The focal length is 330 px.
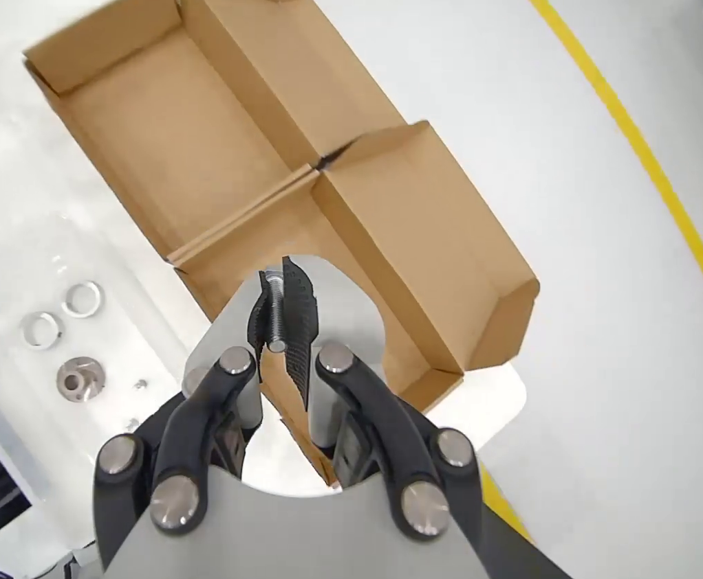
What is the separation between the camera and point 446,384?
435mm

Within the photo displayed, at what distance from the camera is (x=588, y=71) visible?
1.540m

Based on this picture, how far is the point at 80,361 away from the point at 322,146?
405 mm

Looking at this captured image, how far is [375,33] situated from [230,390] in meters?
1.621

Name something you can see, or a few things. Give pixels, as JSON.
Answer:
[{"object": "threaded bolt", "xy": [273, 312]}]

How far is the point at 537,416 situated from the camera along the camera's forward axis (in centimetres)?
138.7

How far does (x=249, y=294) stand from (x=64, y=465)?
1.518 ft

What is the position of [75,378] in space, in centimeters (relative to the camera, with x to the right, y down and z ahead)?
(-33.9, 11.2, 35.7)

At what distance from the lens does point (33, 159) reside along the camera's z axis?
0.364 m

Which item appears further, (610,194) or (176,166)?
(610,194)

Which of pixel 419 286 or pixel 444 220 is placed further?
pixel 444 220

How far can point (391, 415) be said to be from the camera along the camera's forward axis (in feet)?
0.249

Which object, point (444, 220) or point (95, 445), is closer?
point (95, 445)

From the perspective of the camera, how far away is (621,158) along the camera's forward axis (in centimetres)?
154.6

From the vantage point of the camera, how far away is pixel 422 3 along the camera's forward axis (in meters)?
1.351

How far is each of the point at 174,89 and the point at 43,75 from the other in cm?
15.7

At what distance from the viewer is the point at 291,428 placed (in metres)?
0.387

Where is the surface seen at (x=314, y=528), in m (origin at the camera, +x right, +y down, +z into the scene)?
(-0.007, 0.041, 0.056)
